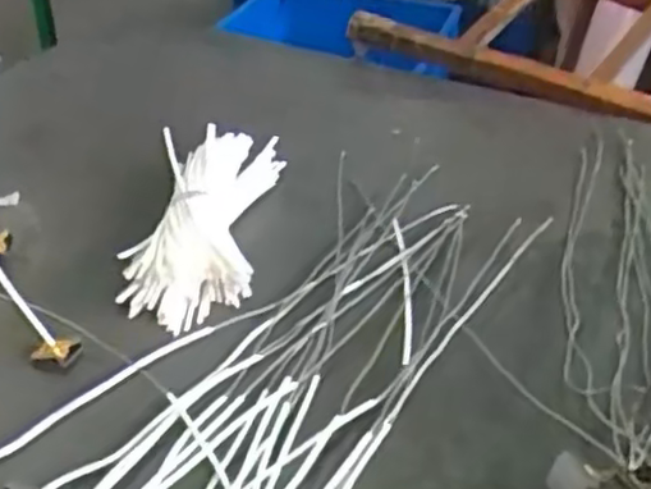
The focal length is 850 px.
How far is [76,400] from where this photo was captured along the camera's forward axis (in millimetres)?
652

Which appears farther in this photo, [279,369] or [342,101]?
[342,101]

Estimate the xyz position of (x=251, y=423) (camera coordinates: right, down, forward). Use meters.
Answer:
(-0.052, 0.126, 0.600)

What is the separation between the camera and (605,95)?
111.6 centimetres

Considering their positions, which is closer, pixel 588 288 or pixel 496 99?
pixel 588 288

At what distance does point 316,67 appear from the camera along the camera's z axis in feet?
4.098

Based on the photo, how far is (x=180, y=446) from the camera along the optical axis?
601mm

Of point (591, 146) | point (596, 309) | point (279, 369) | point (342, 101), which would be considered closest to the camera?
point (279, 369)

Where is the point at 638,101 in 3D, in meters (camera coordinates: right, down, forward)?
(0.410, -0.187, 1.116)

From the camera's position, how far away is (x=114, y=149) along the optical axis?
3.628ft

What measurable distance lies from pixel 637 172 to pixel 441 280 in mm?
316

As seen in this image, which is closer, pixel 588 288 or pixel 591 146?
pixel 588 288

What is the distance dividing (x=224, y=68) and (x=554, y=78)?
0.465 metres

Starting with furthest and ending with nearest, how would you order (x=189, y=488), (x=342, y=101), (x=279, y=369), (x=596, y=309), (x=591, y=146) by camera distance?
(x=342, y=101) → (x=591, y=146) → (x=596, y=309) → (x=279, y=369) → (x=189, y=488)

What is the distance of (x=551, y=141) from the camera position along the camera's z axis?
3.315ft

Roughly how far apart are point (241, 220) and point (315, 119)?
1.054 feet

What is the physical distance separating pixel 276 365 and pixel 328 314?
8.3 cm

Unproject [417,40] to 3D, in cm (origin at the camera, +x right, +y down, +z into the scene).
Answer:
(13.1, -28.9, 120.8)

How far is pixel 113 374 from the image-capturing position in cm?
66.6

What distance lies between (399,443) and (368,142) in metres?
0.526

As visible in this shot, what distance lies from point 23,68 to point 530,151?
0.774m

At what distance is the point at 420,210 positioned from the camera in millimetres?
895

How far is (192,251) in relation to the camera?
2.522 feet
